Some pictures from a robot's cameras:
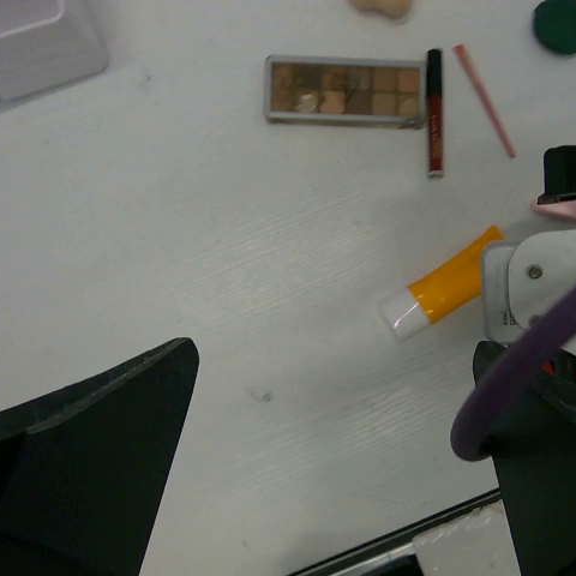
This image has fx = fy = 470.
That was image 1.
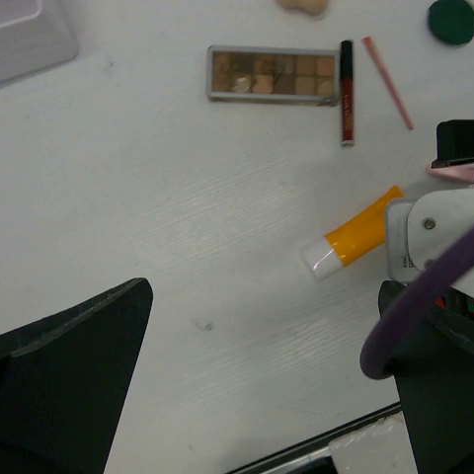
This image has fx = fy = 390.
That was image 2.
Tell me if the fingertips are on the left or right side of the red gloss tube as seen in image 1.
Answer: left
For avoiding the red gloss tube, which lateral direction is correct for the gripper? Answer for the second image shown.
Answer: left
